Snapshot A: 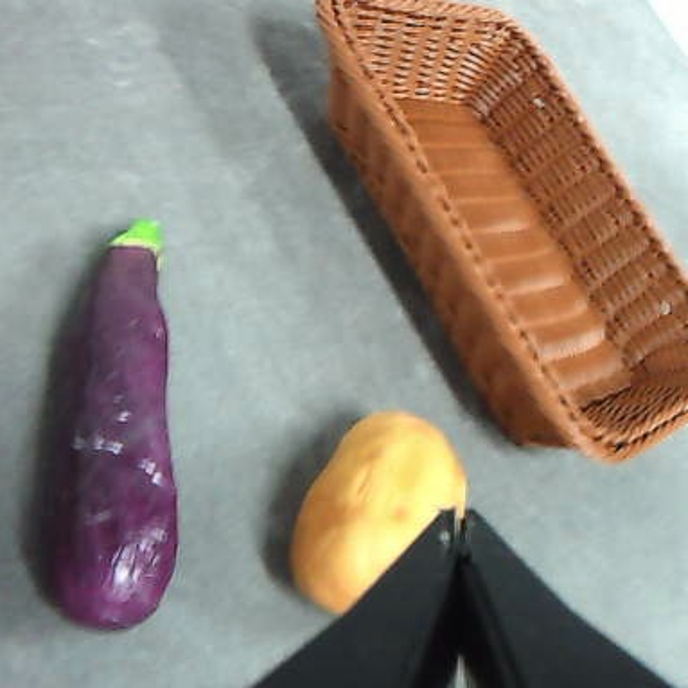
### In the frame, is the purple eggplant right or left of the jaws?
left

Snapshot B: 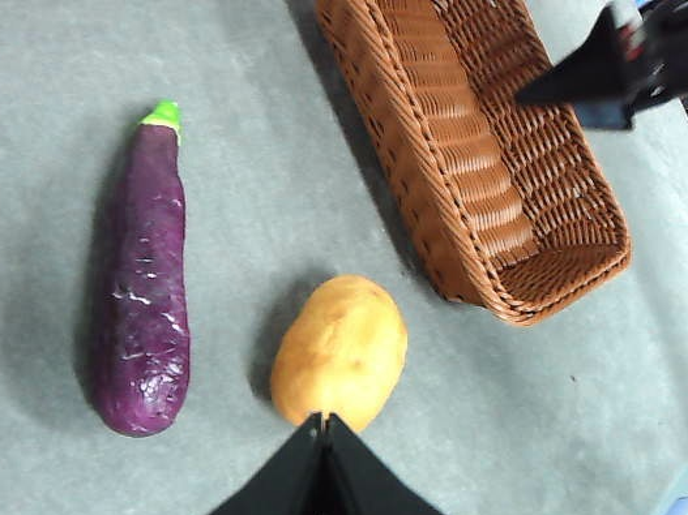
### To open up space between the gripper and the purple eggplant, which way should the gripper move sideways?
right

